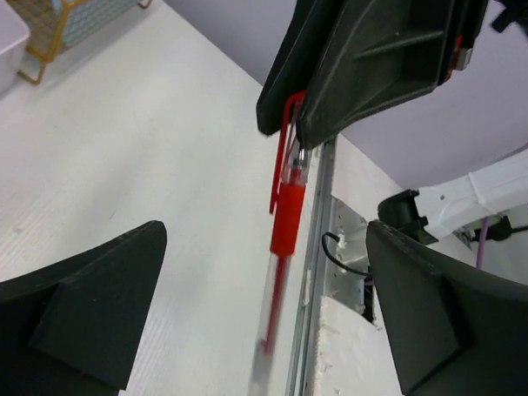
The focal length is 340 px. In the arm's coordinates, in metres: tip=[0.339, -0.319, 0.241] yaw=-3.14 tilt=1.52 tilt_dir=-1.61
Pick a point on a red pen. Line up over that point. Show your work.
Red pen: pixel (286, 218)
Going straight down, the gripper lands at: (100, 332)
Offset right in the picture ≈ -0.006 m (as if seen from straight overhead; perspective puts the point's pixel right of the landing spot)
Offset up in the picture ≈ -0.007 m (as if seen from straight overhead; perspective puts the point's pixel above the landing spot)
Picture right, in the arm's axes = (cos(yaw), sin(yaw)) = (cos(-3.14), sin(-3.14)) = (-1.000, -0.002)
Picture up, in the arm's axes = (-sin(yaw), cos(yaw)) = (0.002, -1.000)
Move = offset right · picture right + offset up · picture up = -0.006 · (-1.000, -0.002) + (-0.007) · (0.002, -1.000) = (0.006, 0.007) m
New position = tip + move = (0.339, -0.319) + (0.006, 0.007) = (0.345, -0.312) m
Length of the move = √(0.006² + 0.007²) = 0.009 m
Lined up before the move (within 0.02 m)? 0.009 < 0.02, so yes
